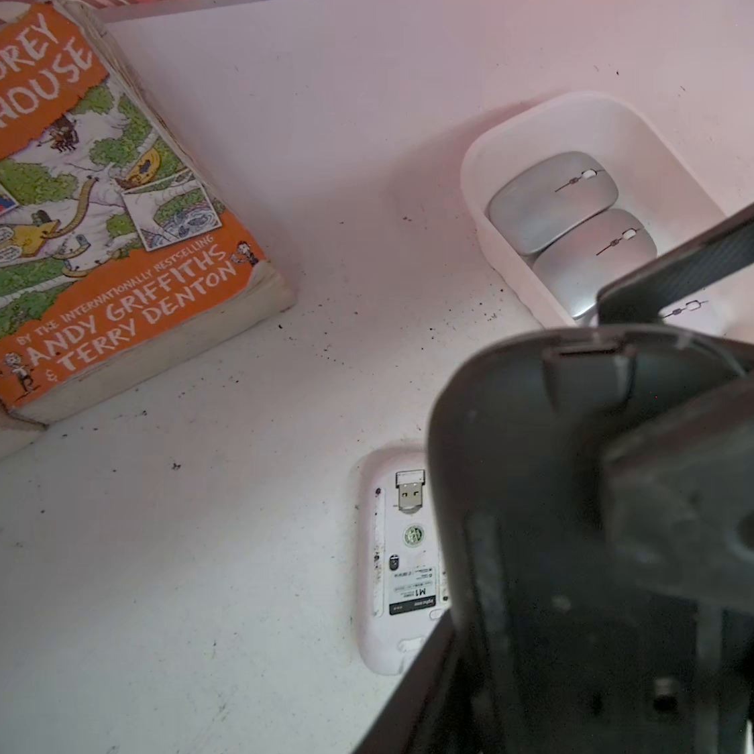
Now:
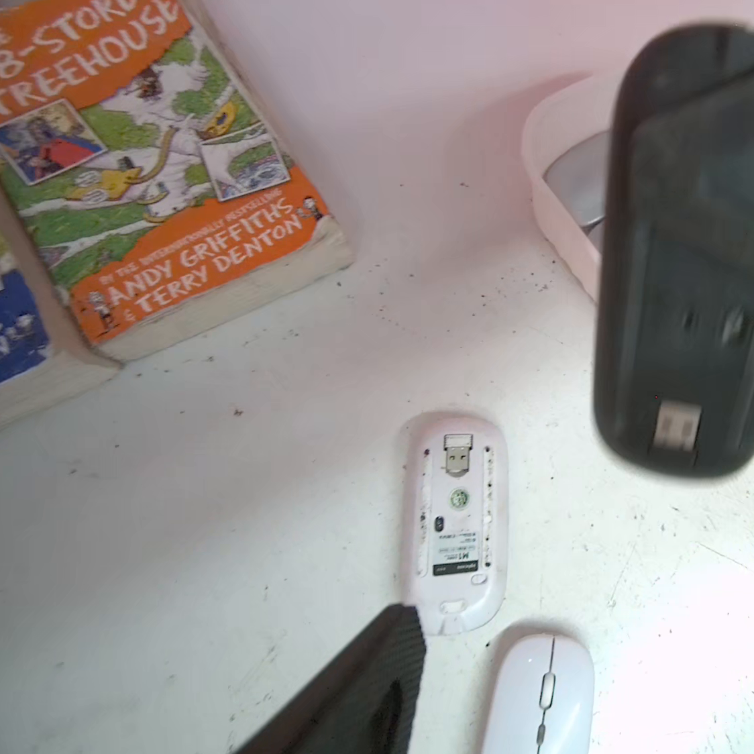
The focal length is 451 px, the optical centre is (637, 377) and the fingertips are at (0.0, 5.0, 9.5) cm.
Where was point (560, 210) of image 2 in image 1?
[503, 243]
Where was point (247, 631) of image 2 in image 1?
[194, 691]
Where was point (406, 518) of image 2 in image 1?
[360, 559]
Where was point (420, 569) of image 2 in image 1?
[376, 610]
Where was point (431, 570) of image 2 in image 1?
[388, 609]
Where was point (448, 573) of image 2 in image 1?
[406, 611]
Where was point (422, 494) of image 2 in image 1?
[376, 533]
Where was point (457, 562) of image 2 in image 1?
[414, 599]
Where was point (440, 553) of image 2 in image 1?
[396, 592]
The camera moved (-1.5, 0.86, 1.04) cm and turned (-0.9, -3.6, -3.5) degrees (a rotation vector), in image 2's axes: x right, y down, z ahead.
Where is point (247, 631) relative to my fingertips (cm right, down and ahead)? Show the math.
Match in image 1: (194, 691)
Lens distortion: small, but non-square pixels can throw off triangulation
Depth ≈ 23.5 cm
Right of the camera ≈ -20.4 cm
Down from the camera ≈ 12.4 cm
Offset = (right, down, depth) - fingertips = (-20.4, 12.4, 23.5) - (0.0, 5.0, 9.5) = (-20.4, 7.4, 14.0) cm
Would closing now pinch that exact spot? no
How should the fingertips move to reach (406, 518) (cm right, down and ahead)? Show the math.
Match in image 1: (360, 559)
Lens distortion: small
Corrected for the turn = (360, 559) rotated by (0.9, 3.6, 3.5) degrees = (389, 529)
Parallax in x = 389 - 406 = -17 px
Pixels from centre = 389 - 637 = -248 px
Depth = (focal length · move right - pixels from centre · move ahead) / parallax = (451 · (-1.5) - (-248) · 1.04) / (-17) = (-676.5 - (-257.92)) / (-17) = -418.58 / (-17) = 24.6 cm
Right of the camera ≈ -12.6 cm
Down from the camera ≈ 7.2 cm
Offset = (right, down, depth) - fingertips = (-12.6, 7.2, 24.6) - (0.0, 5.0, 9.5) = (-12.6, 2.2, 15.1) cm
Would closing now pinch that exact spot? no
